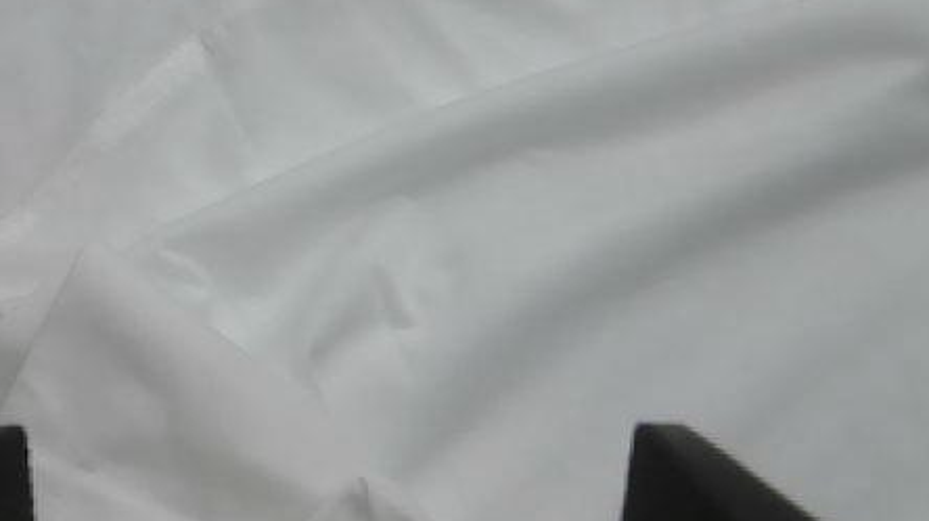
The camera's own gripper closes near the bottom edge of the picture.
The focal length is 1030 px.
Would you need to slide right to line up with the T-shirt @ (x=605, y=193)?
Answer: Yes
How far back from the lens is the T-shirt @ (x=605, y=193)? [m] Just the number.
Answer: 0.334
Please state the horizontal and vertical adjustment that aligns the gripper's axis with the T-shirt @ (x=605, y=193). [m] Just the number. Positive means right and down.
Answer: [0.090, 0.037]
